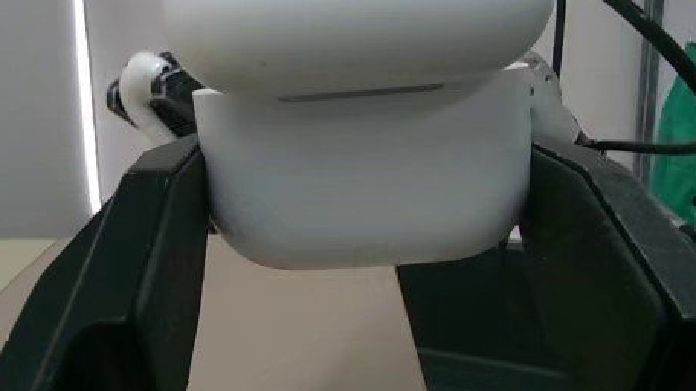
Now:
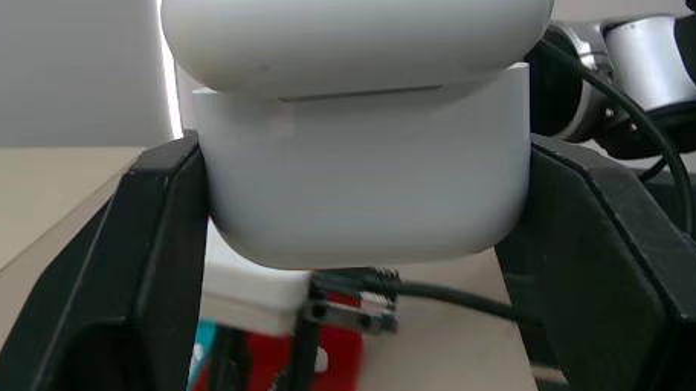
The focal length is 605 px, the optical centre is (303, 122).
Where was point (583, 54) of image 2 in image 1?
hidden
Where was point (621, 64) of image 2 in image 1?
hidden
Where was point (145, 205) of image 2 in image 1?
on the gripper
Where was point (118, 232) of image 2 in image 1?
on the gripper
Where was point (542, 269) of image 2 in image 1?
on the gripper
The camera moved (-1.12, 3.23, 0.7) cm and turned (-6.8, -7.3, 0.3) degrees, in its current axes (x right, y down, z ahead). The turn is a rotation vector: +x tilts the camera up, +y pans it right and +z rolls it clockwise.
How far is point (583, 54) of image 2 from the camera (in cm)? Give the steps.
In image 1: hidden, so can't triangulate
Depth ≈ 30.1 cm
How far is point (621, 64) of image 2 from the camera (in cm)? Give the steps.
In image 1: hidden, so can't triangulate
Depth ≈ 30.4 cm
